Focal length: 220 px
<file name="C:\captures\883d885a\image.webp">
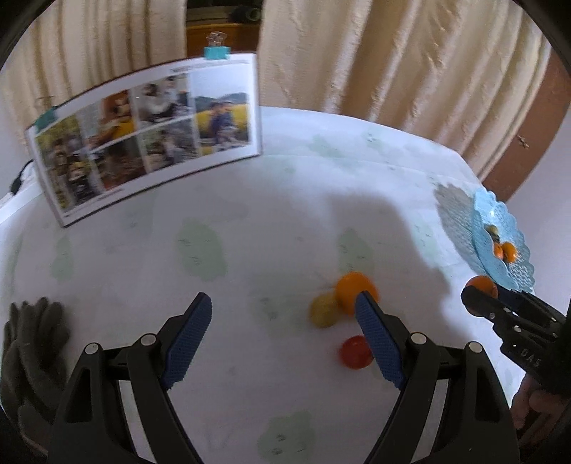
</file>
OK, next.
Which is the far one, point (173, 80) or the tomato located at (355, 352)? point (173, 80)
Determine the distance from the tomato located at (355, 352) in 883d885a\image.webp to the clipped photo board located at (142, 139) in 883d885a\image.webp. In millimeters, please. 290
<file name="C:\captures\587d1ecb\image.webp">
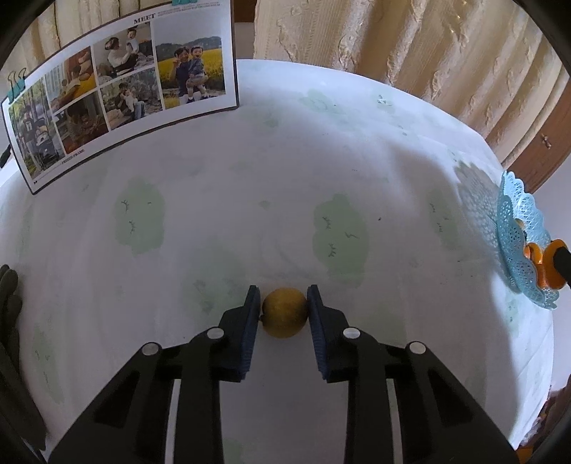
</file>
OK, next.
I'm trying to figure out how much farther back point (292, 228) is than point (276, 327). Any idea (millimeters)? 47
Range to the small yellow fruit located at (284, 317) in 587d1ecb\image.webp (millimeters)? 105
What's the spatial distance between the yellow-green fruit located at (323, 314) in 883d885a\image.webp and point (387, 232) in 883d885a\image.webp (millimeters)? 142
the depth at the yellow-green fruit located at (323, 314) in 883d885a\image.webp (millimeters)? 162
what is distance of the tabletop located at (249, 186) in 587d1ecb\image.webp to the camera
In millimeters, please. 165
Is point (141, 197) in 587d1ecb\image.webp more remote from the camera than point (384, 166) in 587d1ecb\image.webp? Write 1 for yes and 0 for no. 0
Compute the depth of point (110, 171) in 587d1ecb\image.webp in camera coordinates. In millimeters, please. 157
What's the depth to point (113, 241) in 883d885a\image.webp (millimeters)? 183
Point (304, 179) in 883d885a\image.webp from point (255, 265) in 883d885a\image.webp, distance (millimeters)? 132
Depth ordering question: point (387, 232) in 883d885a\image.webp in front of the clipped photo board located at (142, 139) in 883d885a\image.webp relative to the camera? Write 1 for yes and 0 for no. 0
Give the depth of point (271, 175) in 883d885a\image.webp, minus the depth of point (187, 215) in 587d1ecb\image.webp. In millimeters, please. 118
